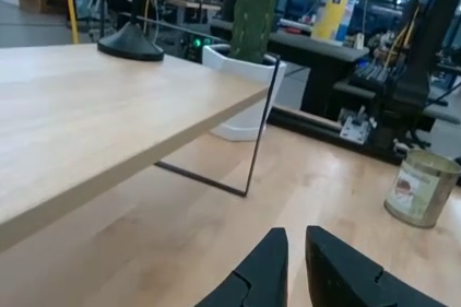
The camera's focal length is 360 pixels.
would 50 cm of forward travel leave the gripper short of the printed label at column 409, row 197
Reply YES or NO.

NO

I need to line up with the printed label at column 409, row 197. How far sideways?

Right: 19.3 cm

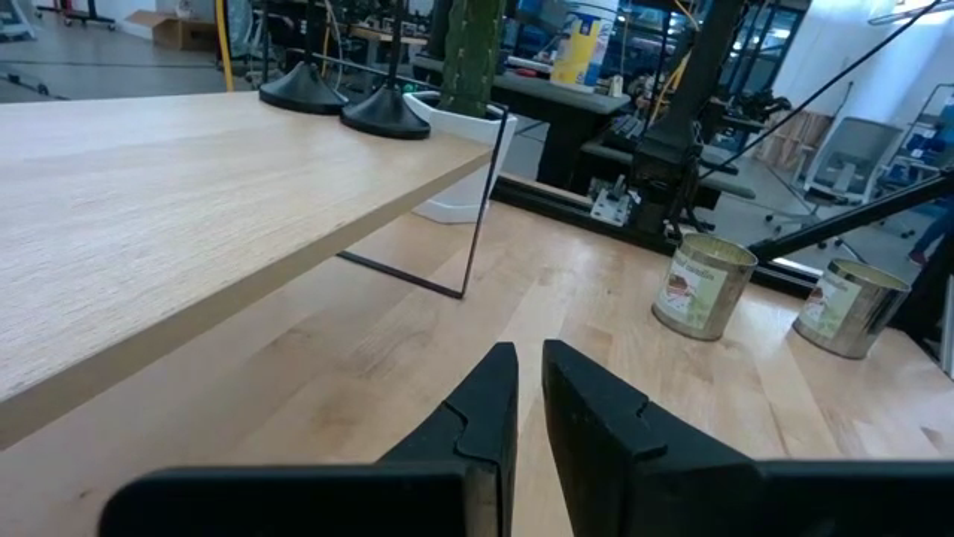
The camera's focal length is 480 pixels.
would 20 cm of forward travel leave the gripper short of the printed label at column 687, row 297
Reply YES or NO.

YES

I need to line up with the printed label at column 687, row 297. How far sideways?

Right: 19.6 cm

